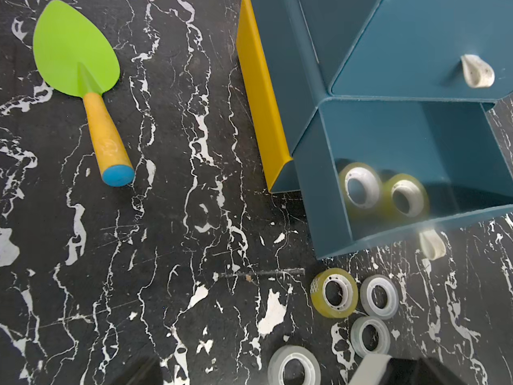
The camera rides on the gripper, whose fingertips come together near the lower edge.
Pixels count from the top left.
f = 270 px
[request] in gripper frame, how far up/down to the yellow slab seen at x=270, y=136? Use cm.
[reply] 3.6 cm up
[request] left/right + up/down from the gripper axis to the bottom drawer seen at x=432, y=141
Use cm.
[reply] 16.1 cm right, 2.3 cm up
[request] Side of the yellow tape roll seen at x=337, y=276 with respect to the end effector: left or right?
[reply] Right
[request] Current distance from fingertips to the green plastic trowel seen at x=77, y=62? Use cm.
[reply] About 35.4 cm
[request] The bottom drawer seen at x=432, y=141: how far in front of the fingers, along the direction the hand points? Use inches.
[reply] About 9.8 in
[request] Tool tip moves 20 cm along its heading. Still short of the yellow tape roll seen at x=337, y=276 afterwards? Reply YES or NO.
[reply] NO
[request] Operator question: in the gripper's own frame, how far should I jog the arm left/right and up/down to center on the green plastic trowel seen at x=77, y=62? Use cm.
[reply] 22.2 cm left, 9.7 cm up
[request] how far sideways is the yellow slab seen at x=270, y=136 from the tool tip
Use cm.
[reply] 1.9 cm left
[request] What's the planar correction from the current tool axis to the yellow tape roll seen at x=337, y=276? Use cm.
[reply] 5.1 cm right, 9.5 cm down
